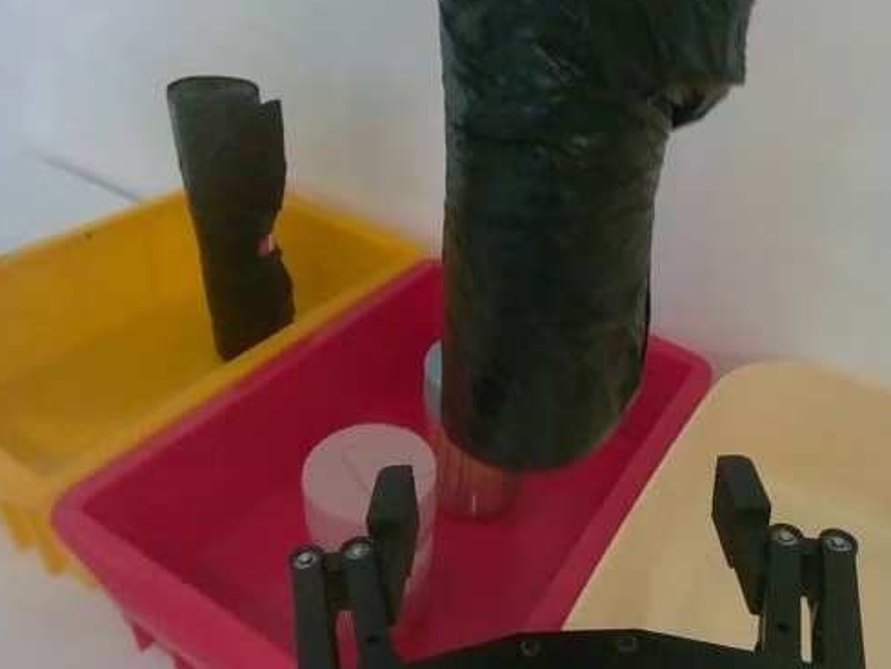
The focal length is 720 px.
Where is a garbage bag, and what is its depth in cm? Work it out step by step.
Position in the image: (230, 135)
Edge pixels: (192, 221), (280, 204)
Apparent size = √((280 − 192)² + (221 − 204)²) = 90 px
Physical size ≈ 4.6 cm
Distance from the camera = focal length × physical size / apparent size = 720 × 4.6 / 90 = 36.8 cm
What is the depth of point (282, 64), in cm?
45.1
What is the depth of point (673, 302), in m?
0.39
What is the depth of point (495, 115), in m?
0.13
